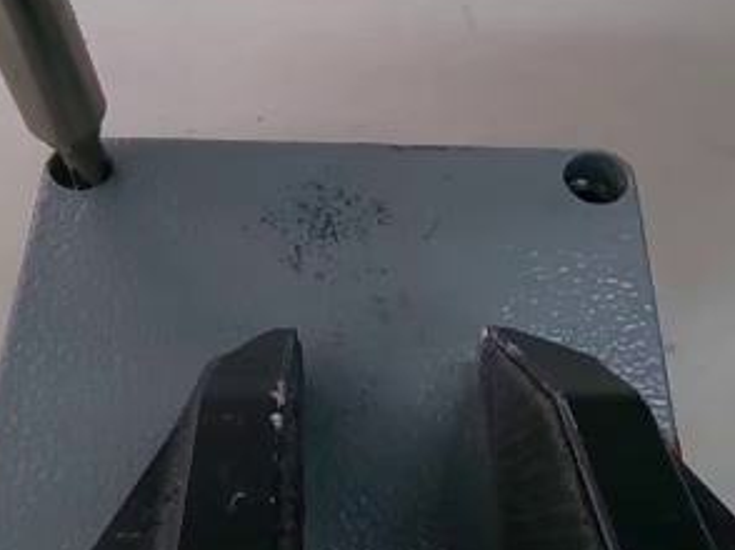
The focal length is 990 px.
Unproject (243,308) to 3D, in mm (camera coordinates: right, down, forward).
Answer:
(-14, 4, 106)

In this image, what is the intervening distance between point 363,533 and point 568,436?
25 millimetres

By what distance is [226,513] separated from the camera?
0.07 m

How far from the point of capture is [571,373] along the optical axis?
88 mm

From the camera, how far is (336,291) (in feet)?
0.35

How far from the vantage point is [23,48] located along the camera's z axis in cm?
9.5

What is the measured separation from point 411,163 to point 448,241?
0.036ft

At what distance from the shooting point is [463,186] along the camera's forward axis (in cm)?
11.6

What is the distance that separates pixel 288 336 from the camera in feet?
0.32

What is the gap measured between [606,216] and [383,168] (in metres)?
0.03

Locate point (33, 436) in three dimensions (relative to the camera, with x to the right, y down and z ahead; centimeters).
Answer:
(-3.5, 1.7, 9.9)

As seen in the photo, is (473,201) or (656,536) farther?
(473,201)

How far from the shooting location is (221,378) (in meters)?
0.09

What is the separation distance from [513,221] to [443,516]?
3.6 cm

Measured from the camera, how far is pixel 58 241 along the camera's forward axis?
0.364 ft

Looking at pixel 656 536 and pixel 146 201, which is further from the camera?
pixel 146 201

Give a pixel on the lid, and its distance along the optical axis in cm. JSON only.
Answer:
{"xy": [323, 486], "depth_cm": 9.5}
